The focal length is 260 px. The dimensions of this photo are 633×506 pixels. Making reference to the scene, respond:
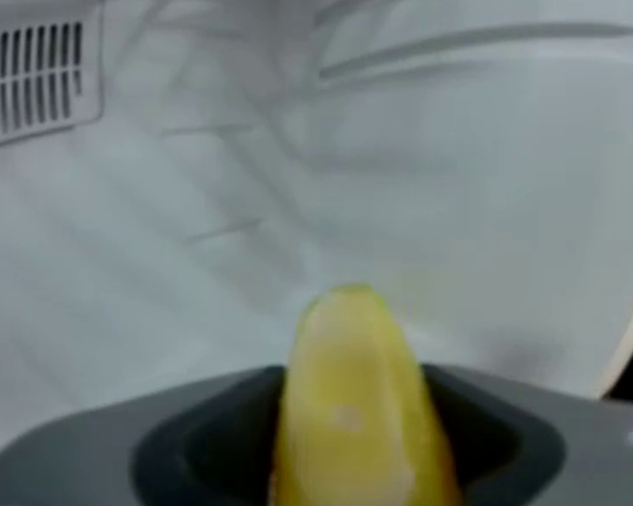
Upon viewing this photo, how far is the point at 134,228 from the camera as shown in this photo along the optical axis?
0.11 meters

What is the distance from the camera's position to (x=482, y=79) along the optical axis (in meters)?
0.08

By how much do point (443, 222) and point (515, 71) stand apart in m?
0.08

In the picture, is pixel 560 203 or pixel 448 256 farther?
pixel 448 256

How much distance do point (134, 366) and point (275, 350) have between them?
8.8 centimetres

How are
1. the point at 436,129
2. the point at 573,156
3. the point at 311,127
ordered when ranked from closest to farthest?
the point at 573,156
the point at 436,129
the point at 311,127

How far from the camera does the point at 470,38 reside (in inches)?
3.13

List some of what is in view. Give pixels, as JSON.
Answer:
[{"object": "vent grille", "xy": [4, 84]}, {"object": "corn", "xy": [355, 487]}]

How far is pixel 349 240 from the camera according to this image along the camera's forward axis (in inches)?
6.36

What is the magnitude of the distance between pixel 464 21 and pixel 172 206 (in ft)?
0.53

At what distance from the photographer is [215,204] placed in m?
0.13

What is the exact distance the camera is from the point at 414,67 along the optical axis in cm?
10.1

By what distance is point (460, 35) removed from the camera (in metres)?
0.08

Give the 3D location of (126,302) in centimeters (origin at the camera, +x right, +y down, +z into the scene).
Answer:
(-9.1, 2.4, 11.0)

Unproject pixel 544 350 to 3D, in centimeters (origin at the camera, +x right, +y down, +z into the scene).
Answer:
(11.6, 5.3, 10.0)

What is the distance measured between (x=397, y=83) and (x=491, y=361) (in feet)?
0.52

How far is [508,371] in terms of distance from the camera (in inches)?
4.50

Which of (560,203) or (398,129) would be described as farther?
(398,129)
